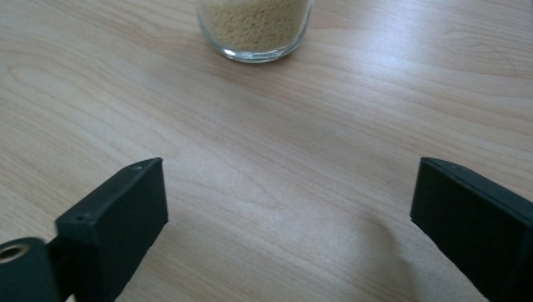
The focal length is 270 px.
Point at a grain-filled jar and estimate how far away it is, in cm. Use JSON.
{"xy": [252, 28], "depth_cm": 12.4}
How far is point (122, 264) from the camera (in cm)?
6.4
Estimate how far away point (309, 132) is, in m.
0.128
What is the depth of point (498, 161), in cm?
12.5
